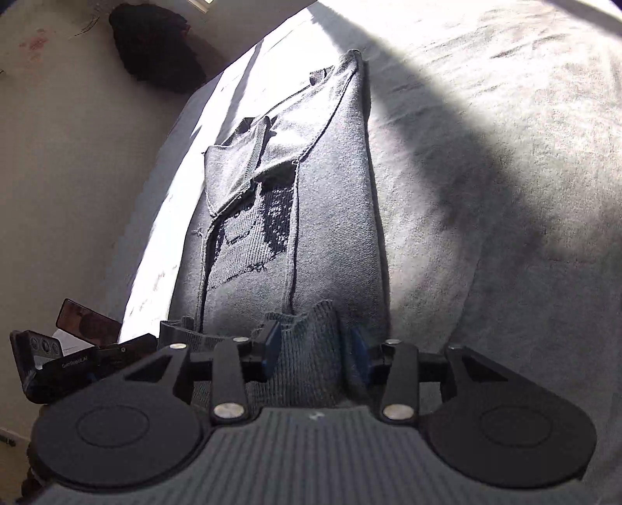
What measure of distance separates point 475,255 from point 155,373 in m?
0.149

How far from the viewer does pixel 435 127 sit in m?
0.190

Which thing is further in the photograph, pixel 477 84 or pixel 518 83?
pixel 477 84

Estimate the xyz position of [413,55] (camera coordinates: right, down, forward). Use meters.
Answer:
(0.113, -0.230, 0.255)

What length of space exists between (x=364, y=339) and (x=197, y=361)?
0.193 feet

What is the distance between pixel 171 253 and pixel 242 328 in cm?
27.9

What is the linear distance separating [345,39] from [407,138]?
1.186ft

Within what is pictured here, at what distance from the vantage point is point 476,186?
0.149 meters

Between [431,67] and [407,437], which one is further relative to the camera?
[431,67]

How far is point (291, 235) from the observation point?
0.230 meters

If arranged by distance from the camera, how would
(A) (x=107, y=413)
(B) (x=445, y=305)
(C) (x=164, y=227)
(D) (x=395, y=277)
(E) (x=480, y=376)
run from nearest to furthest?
1. (A) (x=107, y=413)
2. (E) (x=480, y=376)
3. (B) (x=445, y=305)
4. (D) (x=395, y=277)
5. (C) (x=164, y=227)

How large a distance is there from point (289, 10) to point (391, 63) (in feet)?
7.369

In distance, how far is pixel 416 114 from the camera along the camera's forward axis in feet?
0.689

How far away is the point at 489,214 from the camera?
137 millimetres

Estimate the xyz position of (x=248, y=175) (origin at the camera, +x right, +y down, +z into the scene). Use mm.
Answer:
(-79, -99, 332)

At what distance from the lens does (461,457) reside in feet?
0.130

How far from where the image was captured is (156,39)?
5.025 feet

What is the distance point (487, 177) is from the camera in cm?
14.6

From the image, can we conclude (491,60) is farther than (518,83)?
Yes

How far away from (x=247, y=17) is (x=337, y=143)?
8.084 feet

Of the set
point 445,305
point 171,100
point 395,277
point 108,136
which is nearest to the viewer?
point 445,305

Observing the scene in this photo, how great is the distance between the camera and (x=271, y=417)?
0.184 ft

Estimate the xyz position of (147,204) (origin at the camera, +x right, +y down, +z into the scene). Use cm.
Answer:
(-52.3, -16.6, 78.7)
